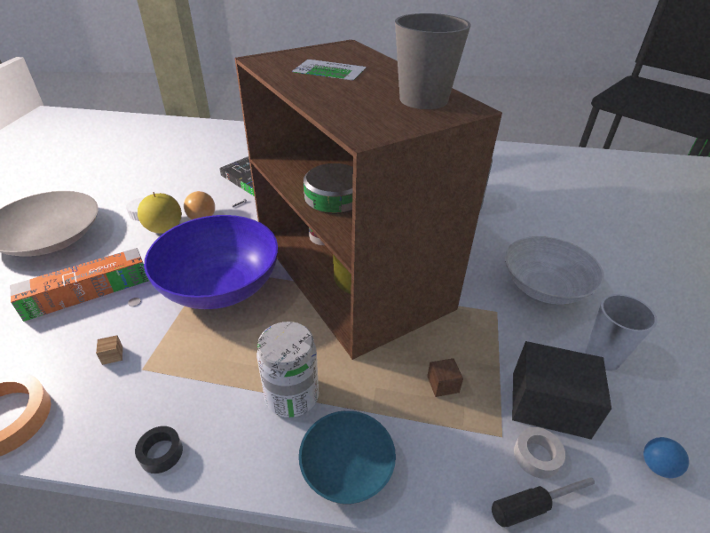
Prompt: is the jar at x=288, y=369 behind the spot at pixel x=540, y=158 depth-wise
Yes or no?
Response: No.

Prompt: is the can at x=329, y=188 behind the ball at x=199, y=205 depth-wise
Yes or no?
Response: No.

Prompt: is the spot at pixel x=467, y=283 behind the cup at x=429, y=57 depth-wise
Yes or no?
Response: Yes.

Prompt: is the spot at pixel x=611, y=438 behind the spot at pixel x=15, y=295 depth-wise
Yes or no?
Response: No.

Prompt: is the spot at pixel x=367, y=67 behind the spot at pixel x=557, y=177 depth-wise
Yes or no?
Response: No.

